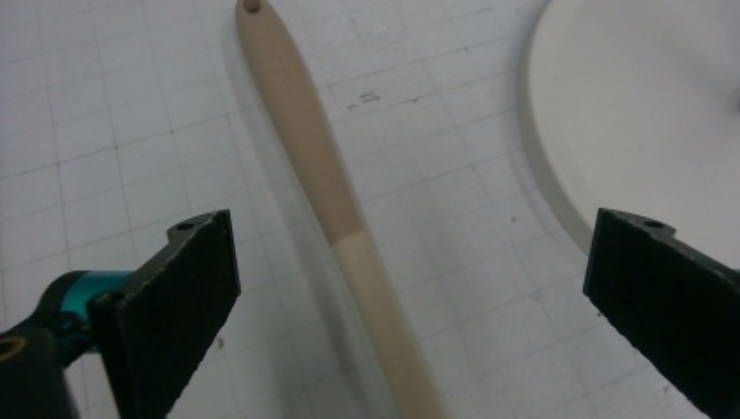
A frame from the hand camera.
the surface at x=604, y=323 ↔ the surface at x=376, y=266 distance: 9.1 centimeters
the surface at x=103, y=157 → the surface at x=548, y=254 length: 18.8 centimeters
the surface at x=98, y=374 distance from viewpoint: 13.1 centimeters
